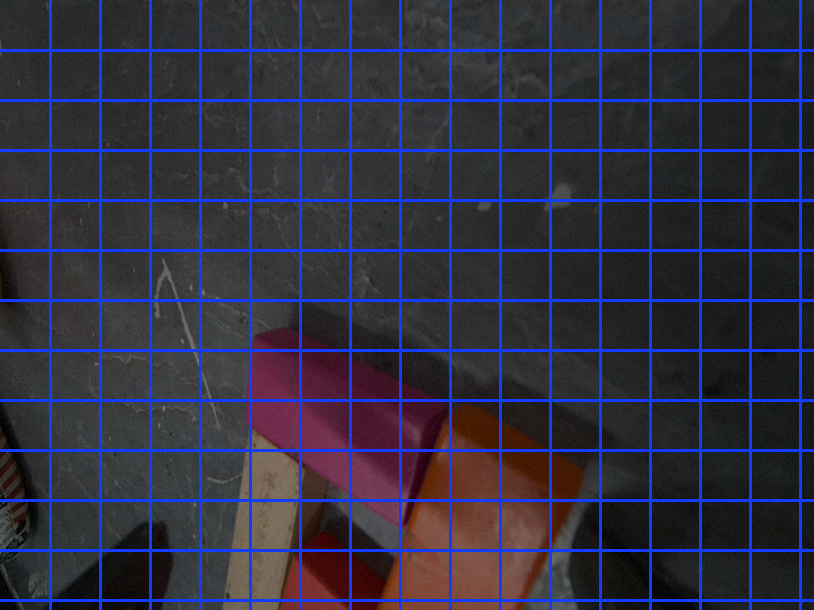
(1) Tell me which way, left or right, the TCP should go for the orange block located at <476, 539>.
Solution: right
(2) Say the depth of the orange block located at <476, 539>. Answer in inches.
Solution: 3.7 inches
